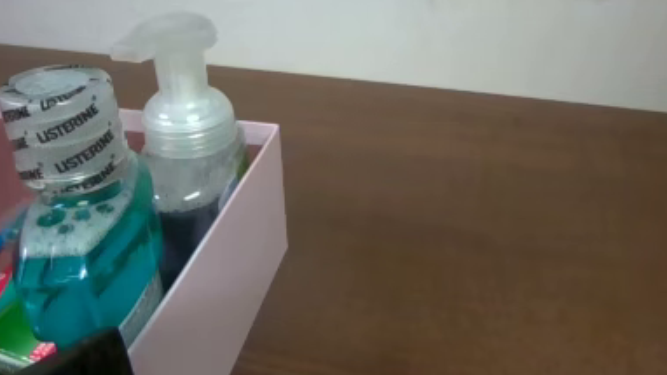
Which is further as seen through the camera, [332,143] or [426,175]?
[332,143]

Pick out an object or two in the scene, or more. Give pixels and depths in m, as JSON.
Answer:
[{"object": "mouthwash bottle", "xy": [84, 231], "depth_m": 0.184}, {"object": "container", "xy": [226, 293], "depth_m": 0.284}]

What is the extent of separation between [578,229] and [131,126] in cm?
31.1

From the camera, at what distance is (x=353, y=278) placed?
1.186 ft

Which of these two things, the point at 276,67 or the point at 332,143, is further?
the point at 276,67

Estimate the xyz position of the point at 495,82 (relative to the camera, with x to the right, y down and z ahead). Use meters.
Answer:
(0.175, -0.113, 0.593)

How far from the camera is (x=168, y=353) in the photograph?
0.229m

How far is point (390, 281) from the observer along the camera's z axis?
1.173 ft

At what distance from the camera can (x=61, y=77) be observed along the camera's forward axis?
18.1cm

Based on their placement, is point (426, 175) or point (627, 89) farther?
point (627, 89)

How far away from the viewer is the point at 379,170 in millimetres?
468

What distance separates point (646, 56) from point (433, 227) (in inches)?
12.70

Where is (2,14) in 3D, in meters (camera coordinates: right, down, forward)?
(-0.386, -0.205, 0.700)

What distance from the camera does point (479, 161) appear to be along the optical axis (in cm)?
48.0

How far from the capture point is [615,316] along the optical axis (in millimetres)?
327

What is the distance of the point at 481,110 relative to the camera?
0.564 m

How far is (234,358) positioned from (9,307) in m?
0.127

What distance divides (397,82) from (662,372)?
407mm
